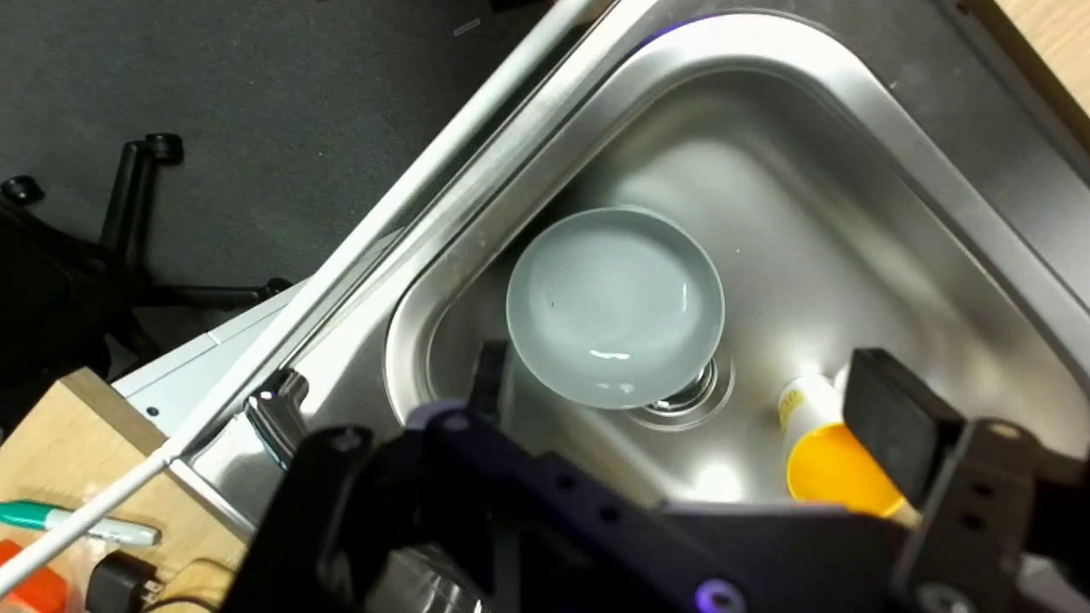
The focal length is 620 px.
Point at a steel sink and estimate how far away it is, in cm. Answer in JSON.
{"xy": [792, 222], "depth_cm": 53.5}
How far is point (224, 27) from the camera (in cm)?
124.5
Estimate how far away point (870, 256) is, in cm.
53.2
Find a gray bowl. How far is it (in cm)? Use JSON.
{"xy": [613, 307], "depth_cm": 57.5}
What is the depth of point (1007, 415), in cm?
51.3
